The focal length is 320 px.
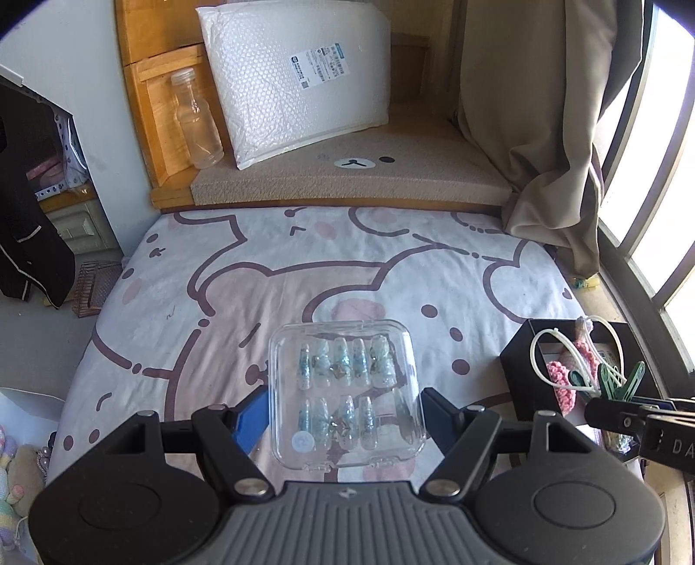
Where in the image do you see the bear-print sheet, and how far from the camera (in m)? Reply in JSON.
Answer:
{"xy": [304, 278], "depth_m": 0.411}

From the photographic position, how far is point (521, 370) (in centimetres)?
30.3

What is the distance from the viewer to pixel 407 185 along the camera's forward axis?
48.7cm

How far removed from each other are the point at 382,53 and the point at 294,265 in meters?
0.55

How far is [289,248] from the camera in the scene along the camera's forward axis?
45.1 cm

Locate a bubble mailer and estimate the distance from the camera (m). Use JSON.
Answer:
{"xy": [300, 78], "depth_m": 0.462}

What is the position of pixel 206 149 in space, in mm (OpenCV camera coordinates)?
(-245, -292, 474)

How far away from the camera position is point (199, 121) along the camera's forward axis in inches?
16.73

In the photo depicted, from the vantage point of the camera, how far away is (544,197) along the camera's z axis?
0.47m

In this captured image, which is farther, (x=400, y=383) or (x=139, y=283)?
(x=139, y=283)

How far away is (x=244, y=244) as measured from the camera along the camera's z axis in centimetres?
45.4

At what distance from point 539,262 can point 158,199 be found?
66.2cm

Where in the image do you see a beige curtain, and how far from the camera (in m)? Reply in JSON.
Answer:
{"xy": [534, 131], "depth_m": 0.456}

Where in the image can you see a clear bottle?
(198, 126)

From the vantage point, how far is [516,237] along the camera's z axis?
51.2 cm

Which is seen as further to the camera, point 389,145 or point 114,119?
point 389,145

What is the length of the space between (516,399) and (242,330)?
1.028 feet

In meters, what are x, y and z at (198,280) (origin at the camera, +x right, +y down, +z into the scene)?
(-0.200, -0.048, 0.404)

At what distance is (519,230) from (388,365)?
0.49 m

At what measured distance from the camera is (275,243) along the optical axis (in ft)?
1.51

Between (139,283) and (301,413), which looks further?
(139,283)
